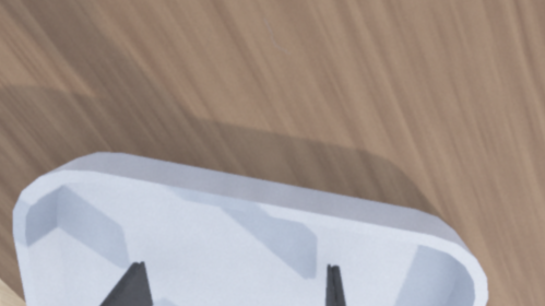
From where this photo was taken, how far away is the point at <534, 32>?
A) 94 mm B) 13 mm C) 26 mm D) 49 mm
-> A
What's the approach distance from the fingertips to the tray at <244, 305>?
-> 7 mm
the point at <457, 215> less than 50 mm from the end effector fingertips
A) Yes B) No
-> B
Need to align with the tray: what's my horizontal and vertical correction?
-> right: 0 mm, down: 16 mm
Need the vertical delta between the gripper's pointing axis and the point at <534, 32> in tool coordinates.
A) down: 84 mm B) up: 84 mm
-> B
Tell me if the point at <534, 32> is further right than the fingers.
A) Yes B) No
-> A
